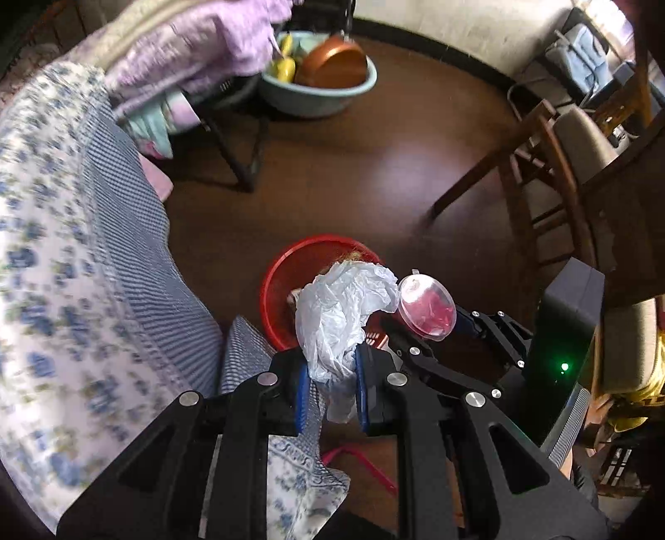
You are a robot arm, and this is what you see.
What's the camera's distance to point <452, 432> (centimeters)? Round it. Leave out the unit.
6
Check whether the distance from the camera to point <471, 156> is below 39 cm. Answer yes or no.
no
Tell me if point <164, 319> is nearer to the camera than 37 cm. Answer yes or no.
yes
